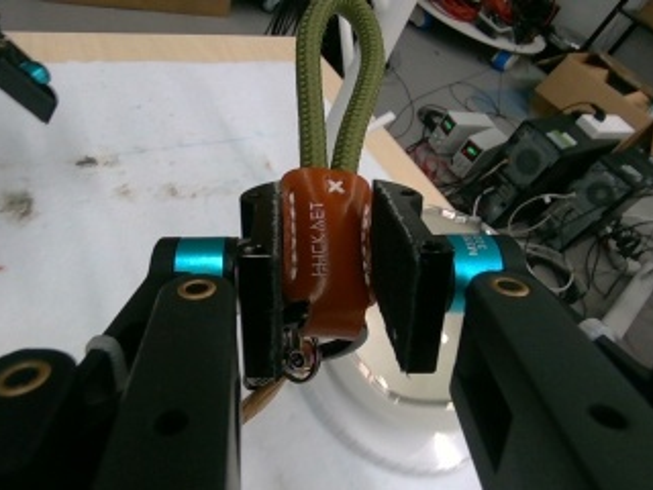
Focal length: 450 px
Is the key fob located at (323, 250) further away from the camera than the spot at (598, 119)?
no
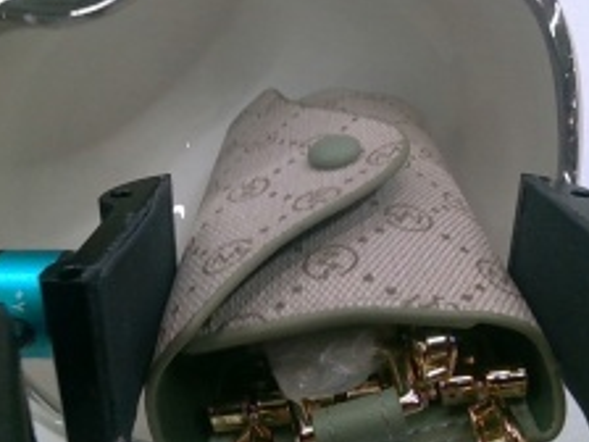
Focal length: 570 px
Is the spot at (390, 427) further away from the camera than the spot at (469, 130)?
no
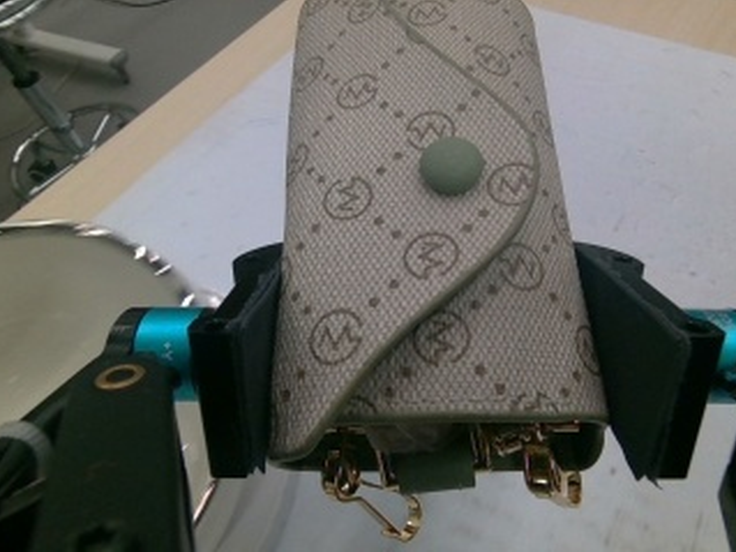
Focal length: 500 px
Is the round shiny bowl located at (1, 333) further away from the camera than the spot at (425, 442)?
yes
